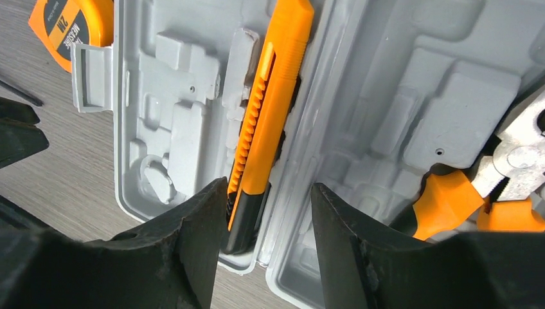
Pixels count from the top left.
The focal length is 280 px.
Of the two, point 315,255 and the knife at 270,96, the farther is point 315,255.
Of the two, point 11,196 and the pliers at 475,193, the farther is point 11,196.
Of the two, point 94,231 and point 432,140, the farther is point 94,231.
